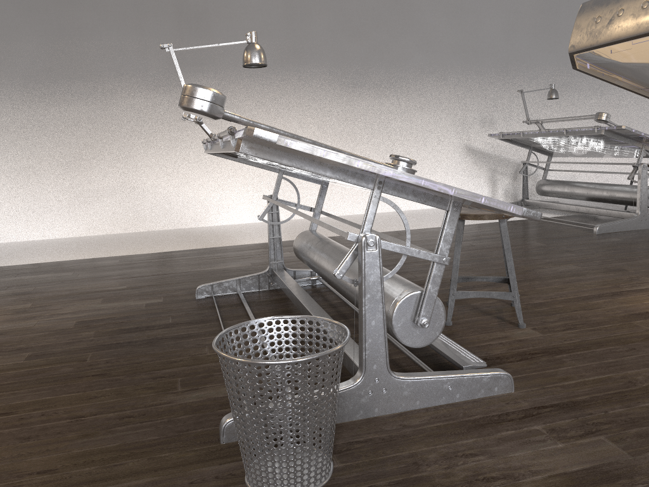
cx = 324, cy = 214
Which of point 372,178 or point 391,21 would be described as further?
point 391,21

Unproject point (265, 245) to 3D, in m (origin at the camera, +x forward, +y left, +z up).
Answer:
(5.02, 0.52, -0.28)

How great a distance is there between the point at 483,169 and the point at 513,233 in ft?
8.22

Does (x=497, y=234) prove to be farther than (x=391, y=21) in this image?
No

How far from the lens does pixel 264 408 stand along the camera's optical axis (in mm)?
1316

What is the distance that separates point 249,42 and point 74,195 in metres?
4.39

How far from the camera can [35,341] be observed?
8.73 feet

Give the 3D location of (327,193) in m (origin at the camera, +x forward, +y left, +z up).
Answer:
(6.90, -0.04, 0.26)

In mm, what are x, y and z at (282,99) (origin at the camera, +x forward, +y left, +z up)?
(6637, 498, 1358)

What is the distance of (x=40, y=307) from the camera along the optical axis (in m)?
3.28

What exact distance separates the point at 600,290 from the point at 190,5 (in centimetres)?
517

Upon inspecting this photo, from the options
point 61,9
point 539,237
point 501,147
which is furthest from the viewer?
point 501,147

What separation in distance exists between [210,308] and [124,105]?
3.88m

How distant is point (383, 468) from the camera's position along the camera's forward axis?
58.4 inches

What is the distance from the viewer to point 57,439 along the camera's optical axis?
5.63 ft

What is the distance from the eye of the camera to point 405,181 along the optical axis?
5.08 feet

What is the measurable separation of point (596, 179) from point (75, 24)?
6.93 metres

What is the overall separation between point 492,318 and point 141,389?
160 centimetres

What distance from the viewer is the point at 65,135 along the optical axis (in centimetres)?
606

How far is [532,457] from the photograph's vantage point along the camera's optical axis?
1.50m

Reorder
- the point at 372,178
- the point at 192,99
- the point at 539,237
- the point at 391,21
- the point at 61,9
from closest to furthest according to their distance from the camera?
the point at 192,99 < the point at 372,178 < the point at 539,237 < the point at 61,9 < the point at 391,21

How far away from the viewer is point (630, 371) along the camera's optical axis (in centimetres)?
202

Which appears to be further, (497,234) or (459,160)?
(459,160)
